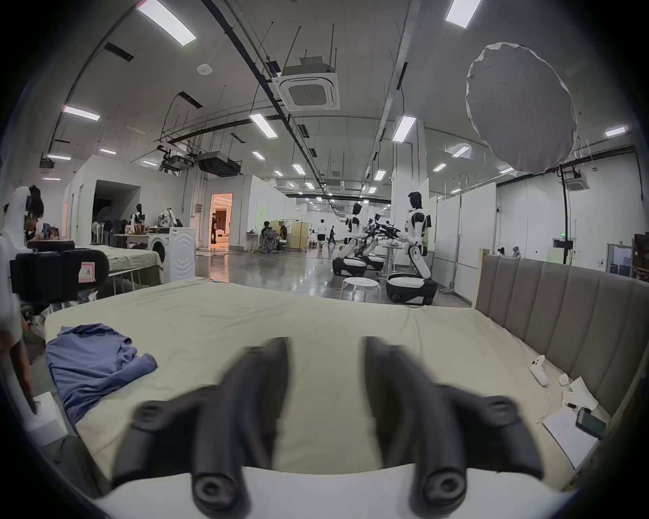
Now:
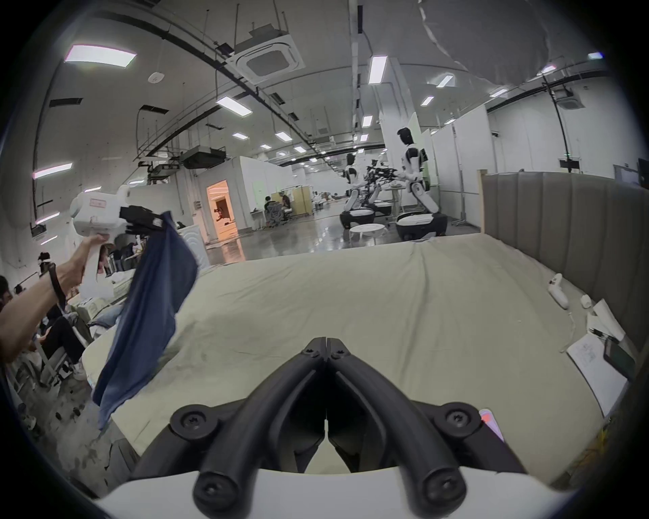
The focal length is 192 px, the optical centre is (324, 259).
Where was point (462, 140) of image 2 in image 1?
[467, 212]
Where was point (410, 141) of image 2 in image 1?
[418, 205]
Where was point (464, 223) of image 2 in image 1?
[451, 292]
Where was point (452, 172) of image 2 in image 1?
[450, 241]
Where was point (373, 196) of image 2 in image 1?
[368, 249]
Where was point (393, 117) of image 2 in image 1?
[405, 177]
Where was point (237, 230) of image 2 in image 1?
[228, 246]
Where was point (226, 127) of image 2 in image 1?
[248, 143]
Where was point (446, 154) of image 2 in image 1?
[448, 223]
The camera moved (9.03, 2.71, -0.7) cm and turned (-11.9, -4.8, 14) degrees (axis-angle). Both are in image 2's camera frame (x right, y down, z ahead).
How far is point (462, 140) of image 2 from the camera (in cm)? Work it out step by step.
Same point in image 1: (467, 212)
Lens distortion: too large to triangulate
Depth ≈ 213.2 cm
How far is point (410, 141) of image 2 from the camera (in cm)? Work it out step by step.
Same point in image 1: (418, 205)
Lens distortion: too large to triangulate
Depth ≈ 209.2 cm
